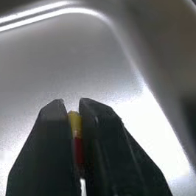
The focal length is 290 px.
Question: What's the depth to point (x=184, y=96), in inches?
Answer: Point (x=184, y=96) has a depth from the camera of 4.2 in.

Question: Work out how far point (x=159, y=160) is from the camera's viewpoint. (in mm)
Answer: The z-distance from the camera to point (x=159, y=160) is 103 mm.

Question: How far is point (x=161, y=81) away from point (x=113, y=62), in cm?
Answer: Straight-line distance, point (x=161, y=81) to point (x=113, y=62): 2.0 cm.

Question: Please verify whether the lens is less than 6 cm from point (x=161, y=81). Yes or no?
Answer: no

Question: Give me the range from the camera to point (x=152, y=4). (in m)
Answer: In this image, the depth of point (x=152, y=4) is roughly 0.116 m.

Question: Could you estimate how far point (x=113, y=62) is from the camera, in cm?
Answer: From the lens, point (x=113, y=62) is about 12.0 cm away.

